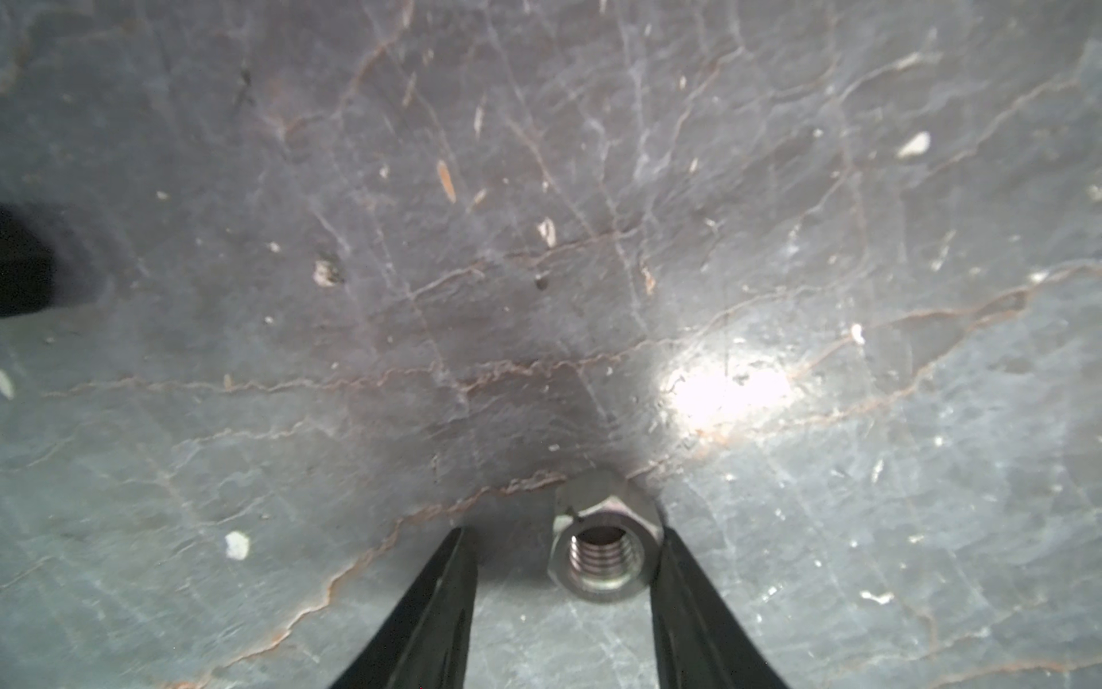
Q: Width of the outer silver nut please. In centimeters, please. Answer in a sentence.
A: From the image, the width of the outer silver nut is estimated at 2.3 cm.
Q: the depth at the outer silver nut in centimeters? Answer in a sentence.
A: Looking through the camera, the outer silver nut is about 8.8 cm away.
